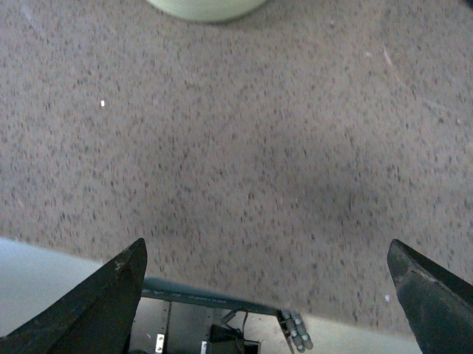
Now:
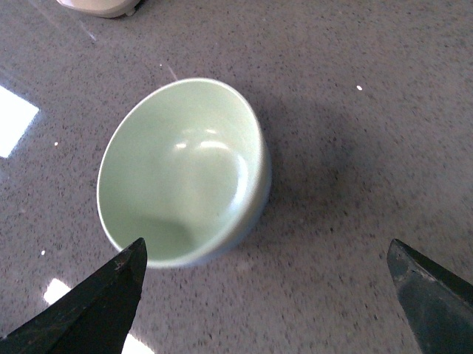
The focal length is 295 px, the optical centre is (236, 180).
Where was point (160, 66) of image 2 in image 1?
out of view
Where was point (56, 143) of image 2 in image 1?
out of view
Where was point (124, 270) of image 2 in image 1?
on the gripper
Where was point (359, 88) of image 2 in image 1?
out of view
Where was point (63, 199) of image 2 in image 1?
out of view
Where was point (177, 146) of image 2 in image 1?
out of view
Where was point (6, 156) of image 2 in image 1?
out of view
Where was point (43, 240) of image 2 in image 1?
out of view
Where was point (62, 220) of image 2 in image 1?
out of view
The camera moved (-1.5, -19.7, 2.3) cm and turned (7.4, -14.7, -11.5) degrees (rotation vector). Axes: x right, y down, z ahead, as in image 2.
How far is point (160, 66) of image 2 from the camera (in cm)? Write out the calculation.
Match in image 1: out of view, so can't triangulate
Estimated depth: about 34.2 cm
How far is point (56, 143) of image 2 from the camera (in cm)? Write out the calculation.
Match in image 1: out of view, so can't triangulate
Estimated depth: about 34.7 cm
